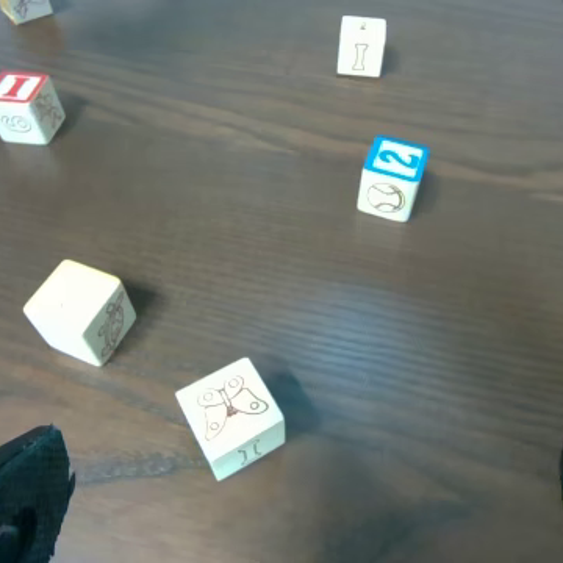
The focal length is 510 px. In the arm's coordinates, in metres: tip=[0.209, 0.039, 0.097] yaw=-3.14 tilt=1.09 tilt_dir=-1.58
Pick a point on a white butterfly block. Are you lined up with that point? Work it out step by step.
White butterfly block: at (229, 415)
Where the gripper would land if it went straight down: (302, 562)
Offset right in the image ≈ -0.026 m
Offset up in the image ≈ 0.042 m
Image right, in the arm's axes = (cos(yaw), sin(yaw)) = (cos(-3.14), sin(-3.14)) = (-1.000, -0.002)
Image up, in the arm's axes = (-sin(yaw), cos(yaw)) = (0.002, -1.000)
Move = offset right × image right + offset up × image up = -0.026 × (-1.000, -0.002) + 0.042 × (0.002, -1.000) = (0.026, -0.042) m
New position = tip + move = (0.209, 0.039) + (0.026, -0.042) = (0.235, -0.003) m
Length of the move = √(0.026² + (-0.042)²) = 0.049 m
Lined up (within 0.02 m)? 0.049 ≥ 0.02, so no
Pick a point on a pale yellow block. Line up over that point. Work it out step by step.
Pale yellow block: at (80, 310)
Where the gripper would land if it went straight down: (302, 562)
Offset right in the image ≈ -0.089 m
Offset up in the image ≈ 0.082 m
Image right, in the arm's axes = (cos(yaw), sin(yaw)) = (cos(-3.14), sin(-3.14)) = (-1.000, -0.002)
Image up, in the arm's axes = (-sin(yaw), cos(yaw)) = (0.002, -1.000)
Move = offset right × image right + offset up × image up = -0.089 × (-1.000, -0.002) + 0.082 × (0.002, -1.000) = (0.089, -0.082) m
New position = tip + move = (0.209, 0.039) + (0.089, -0.082) = (0.298, -0.043) m
Length of the move = √(0.089² + (-0.082)²) = 0.121 m
Lined up already (within 0.02 m)? 0.121 ≥ 0.02, so no
